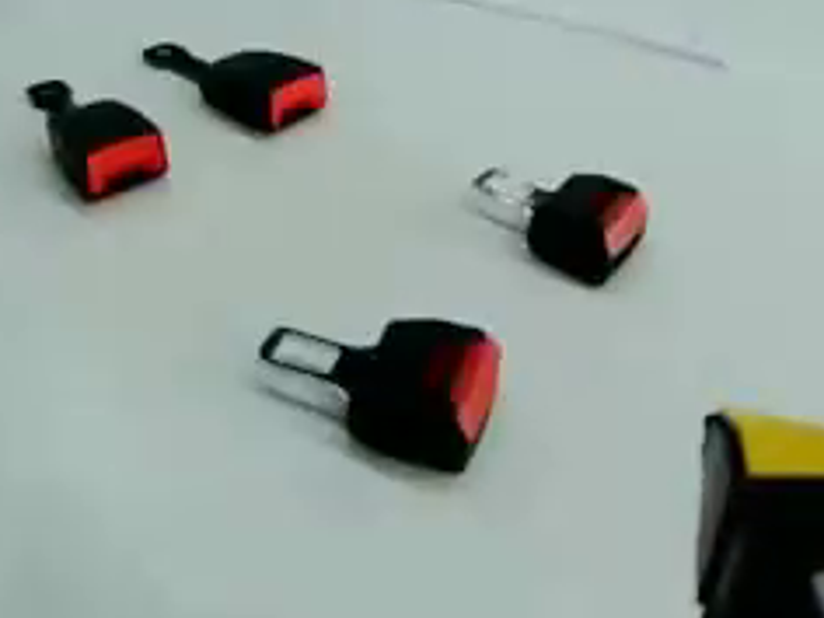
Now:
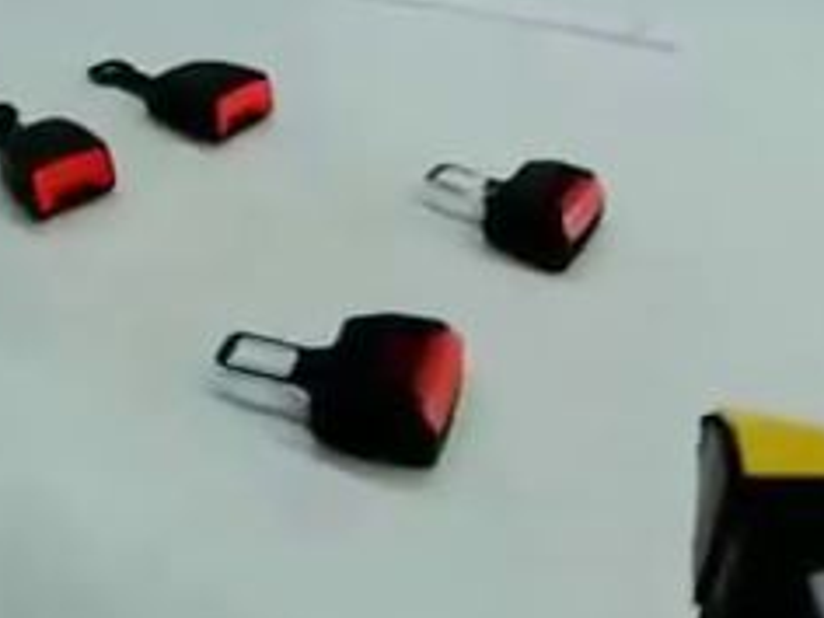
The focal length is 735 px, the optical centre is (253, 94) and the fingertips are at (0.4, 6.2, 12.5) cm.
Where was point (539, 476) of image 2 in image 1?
[565, 487]
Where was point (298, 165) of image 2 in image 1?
[348, 161]
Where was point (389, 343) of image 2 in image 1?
[430, 349]
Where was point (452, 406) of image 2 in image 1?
[485, 414]
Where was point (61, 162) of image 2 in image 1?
[114, 146]
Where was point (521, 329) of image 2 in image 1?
[559, 340]
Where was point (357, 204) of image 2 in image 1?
[404, 204]
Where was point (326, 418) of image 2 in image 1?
[363, 419]
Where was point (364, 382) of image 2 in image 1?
[404, 386]
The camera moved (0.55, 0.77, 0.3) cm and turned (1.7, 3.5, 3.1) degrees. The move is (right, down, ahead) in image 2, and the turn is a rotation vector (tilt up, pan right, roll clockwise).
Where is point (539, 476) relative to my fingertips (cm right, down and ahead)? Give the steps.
Match in image 1: (565, 487)
Lens distortion: too large to triangulate
Estimated depth ≈ 20.3 cm
Right of the camera ≈ 9.3 cm
Down from the camera ≈ 12.5 cm
Offset = (right, down, depth) - fingertips = (9.3, 12.5, 20.3) - (0.4, 6.2, 12.5) = (8.9, 6.3, 7.8) cm
Between the fingers? no
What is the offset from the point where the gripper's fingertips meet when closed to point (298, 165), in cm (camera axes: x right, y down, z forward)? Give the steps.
Match in image 1: (348, 161)
Lens distortion: too large to triangulate
Estimated depth ≈ 39.3 cm
Right of the camera = (x - centre x) · depth / focal length = (298 - 253) · 39.3 / 735 = 2.4 cm
Down from the camera = (y - centre y) · depth / focal length = (165 - 94) · 39.3 / 735 = 3.8 cm
Offset = (right, down, depth) - fingertips = (2.4, 3.8, 39.3) - (0.4, 6.2, 12.5) = (2.0, -2.4, 26.8) cm
Between the fingers? no
